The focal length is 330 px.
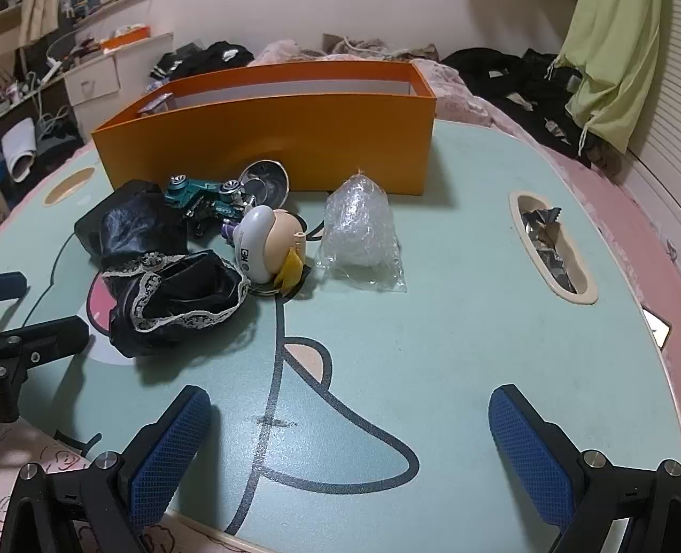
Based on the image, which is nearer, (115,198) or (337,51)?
(115,198)

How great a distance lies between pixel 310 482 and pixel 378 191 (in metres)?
0.129

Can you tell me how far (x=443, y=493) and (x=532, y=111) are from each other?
1233 mm

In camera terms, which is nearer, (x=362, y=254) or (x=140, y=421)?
(x=140, y=421)

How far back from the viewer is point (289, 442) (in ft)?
0.342

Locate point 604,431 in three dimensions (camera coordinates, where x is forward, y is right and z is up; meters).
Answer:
(0.096, 0.113, -0.065)

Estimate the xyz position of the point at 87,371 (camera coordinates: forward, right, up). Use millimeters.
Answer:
(119, -122, -43)

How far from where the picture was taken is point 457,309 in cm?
14.4

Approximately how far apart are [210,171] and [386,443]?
0.190m

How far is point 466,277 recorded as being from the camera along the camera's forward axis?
15.8 centimetres

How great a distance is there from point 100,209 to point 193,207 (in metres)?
0.069

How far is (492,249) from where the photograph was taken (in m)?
0.172

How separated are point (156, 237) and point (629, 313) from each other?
0.837 ft

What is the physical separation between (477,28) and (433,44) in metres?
0.205

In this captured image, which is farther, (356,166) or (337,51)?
(337,51)

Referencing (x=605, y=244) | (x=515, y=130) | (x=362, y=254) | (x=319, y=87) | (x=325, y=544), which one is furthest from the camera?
(x=515, y=130)

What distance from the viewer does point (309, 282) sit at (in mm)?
157

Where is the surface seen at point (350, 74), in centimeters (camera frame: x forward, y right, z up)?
(25.2, 0.8, 17.9)

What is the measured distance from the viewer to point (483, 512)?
0.083 m

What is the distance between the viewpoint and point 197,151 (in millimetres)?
188

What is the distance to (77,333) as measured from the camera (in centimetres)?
12.4

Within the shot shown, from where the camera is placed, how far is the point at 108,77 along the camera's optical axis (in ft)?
3.037

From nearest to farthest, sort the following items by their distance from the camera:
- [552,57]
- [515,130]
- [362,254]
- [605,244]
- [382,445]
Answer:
[382,445], [362,254], [605,244], [515,130], [552,57]
